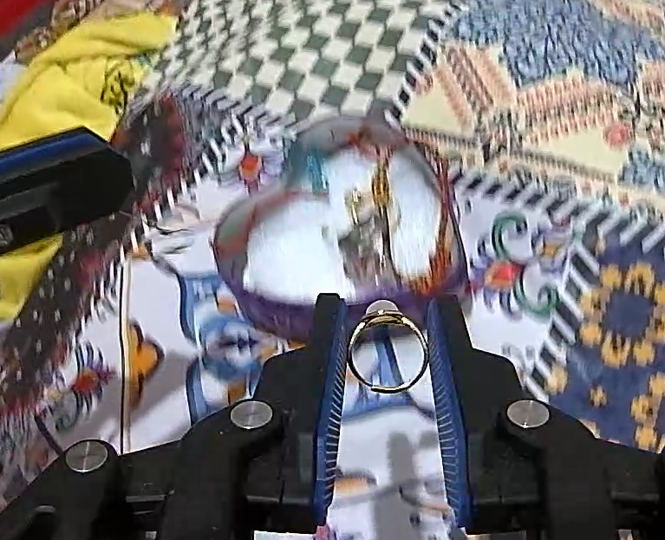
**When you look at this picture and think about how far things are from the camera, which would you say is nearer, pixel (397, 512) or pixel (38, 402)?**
Comparing pixel (397, 512) and pixel (38, 402), the smaller distance from the camera belongs to pixel (397, 512).

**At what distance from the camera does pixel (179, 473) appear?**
The depth of pixel (179, 473) is 2.8 in.

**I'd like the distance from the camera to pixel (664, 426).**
The distance from the camera to pixel (664, 426) is 6.7 in.

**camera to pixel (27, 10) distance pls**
Pixel (27, 10) lies at roughly 38.2 in from the camera.

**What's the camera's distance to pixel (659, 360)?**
Seen from the camera, pixel (659, 360) lies at a depth of 7.3 in.

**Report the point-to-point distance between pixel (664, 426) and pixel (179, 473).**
Taking depth into account, pixel (664, 426) and pixel (179, 473) are 7.1 in apart.

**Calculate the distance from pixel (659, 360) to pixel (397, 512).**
As the crow flies, pixel (659, 360) to pixel (397, 512) is 4.7 in.

